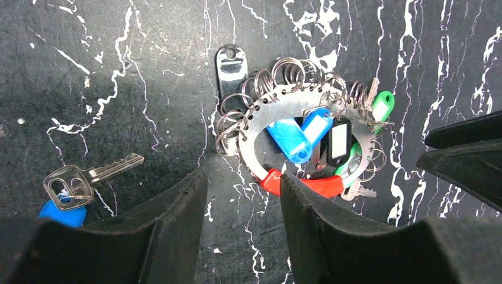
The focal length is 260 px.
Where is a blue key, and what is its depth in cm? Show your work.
Position in the image: (285, 130)
Edges: (278, 121), (307, 161)
Span in the image = sqrt((307 - 278)^2 + (161 - 121)^2) = 49 px
True span: about 3.8 cm
Distance = focal length * true span / span in the image = 260 * 3.8 / 49 = 20.2 cm
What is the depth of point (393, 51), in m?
0.234
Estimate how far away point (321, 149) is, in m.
0.220
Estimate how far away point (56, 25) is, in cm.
13.0
